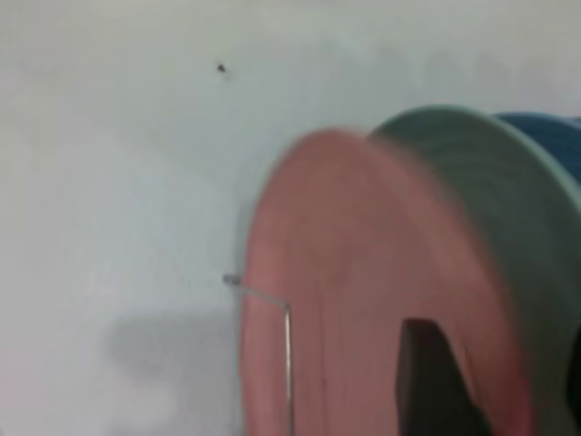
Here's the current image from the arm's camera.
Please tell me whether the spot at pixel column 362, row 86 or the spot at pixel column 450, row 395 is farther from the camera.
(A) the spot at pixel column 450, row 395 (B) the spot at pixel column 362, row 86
B
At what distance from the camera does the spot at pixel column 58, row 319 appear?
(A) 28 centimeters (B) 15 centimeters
A
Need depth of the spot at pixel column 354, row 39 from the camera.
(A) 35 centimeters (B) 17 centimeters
A
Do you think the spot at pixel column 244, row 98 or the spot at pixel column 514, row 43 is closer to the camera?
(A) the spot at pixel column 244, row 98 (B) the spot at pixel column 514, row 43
A
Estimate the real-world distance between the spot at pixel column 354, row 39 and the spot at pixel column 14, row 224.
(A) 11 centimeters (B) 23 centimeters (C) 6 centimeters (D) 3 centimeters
B
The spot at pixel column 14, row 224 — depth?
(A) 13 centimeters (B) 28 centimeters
B
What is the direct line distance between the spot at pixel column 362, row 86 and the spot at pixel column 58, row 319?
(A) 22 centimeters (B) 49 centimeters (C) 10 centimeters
A
